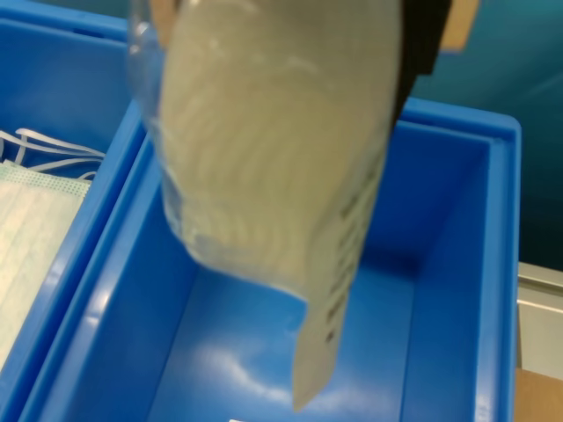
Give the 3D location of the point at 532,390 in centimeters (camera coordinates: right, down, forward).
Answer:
(14.8, 10.8, 32.7)

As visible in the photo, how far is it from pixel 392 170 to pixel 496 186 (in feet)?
0.180

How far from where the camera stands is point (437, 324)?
0.264 meters

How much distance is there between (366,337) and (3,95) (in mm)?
252

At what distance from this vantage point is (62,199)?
0.342 metres

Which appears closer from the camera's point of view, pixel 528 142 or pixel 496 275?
pixel 496 275

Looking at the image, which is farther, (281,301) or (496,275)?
(281,301)

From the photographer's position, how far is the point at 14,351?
0.608ft

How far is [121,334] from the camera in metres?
0.216

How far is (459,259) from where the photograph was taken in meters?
0.251

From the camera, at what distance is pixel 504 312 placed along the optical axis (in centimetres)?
20.2

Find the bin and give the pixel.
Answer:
[457, 265]

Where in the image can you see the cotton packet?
(274, 168)

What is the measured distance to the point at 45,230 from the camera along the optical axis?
1.072 feet

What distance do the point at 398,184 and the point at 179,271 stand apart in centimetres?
12.3

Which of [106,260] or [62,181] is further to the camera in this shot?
[62,181]

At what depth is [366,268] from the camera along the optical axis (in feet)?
1.128

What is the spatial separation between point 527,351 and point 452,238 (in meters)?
0.126

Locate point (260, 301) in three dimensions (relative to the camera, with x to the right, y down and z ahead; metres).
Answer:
(-0.014, 0.056, 0.328)
